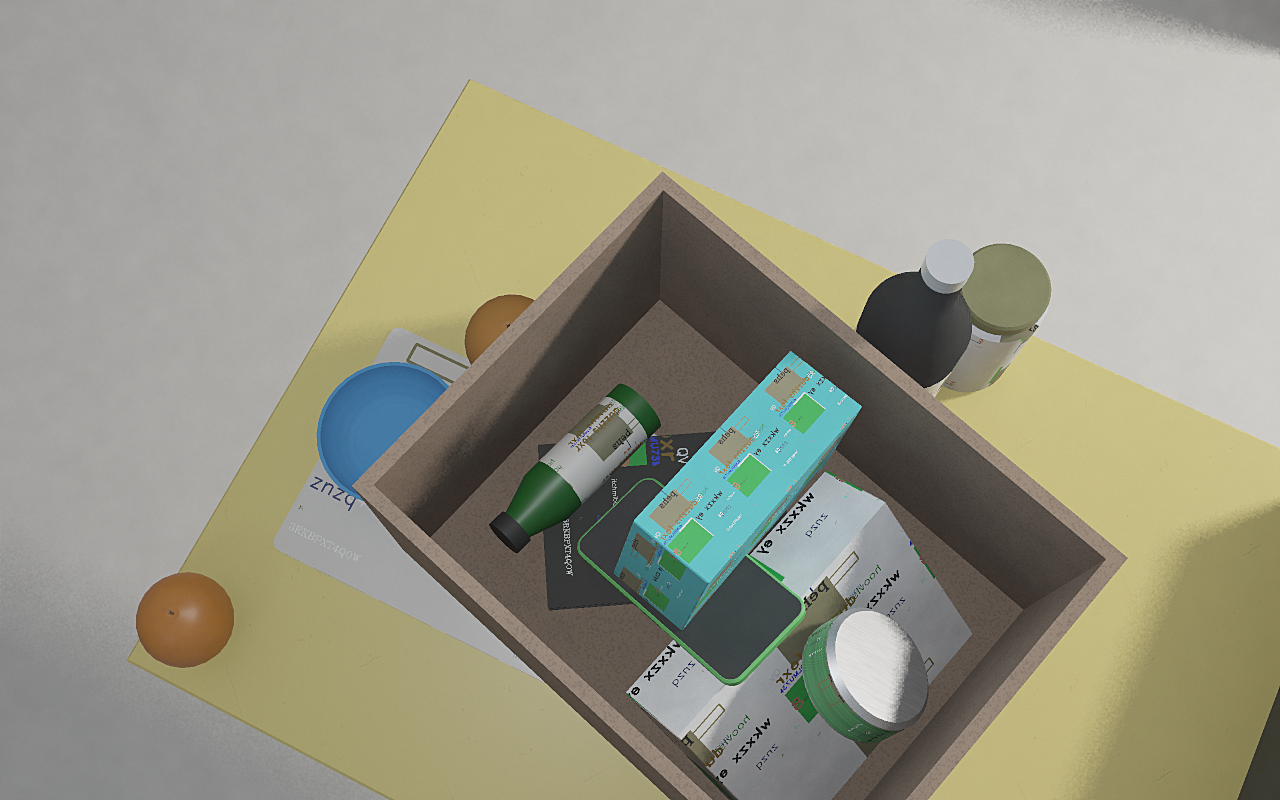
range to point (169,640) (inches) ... 43.7
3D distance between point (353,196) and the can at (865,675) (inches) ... 47.3
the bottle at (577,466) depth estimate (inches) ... 43.4
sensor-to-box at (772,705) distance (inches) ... 40.3
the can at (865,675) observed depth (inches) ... 38.6
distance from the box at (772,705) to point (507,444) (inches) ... 11.9
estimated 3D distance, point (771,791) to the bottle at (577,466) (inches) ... 10.5
